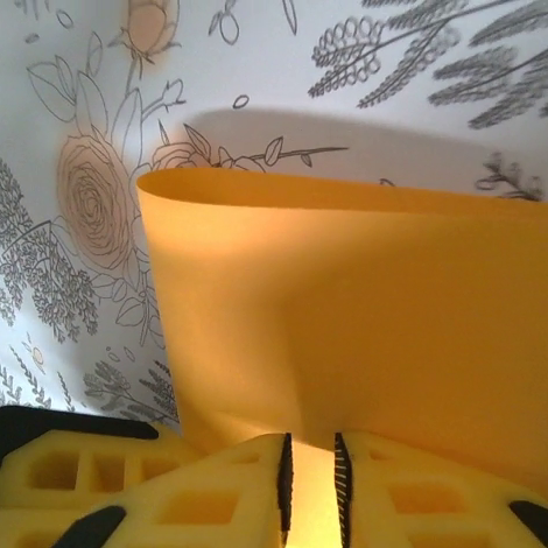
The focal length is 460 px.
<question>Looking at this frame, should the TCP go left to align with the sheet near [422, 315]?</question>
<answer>nope</answer>
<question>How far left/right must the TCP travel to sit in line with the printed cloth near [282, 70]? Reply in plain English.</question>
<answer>Something like 0.2 in to the left.</answer>
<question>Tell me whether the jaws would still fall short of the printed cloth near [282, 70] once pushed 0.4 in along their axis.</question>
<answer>yep</answer>
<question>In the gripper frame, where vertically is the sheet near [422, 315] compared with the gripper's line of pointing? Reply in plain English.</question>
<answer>Moving 1.4 in up aligns it.</answer>
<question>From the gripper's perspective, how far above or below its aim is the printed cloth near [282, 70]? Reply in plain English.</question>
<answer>Go 2.8 in up.</answer>
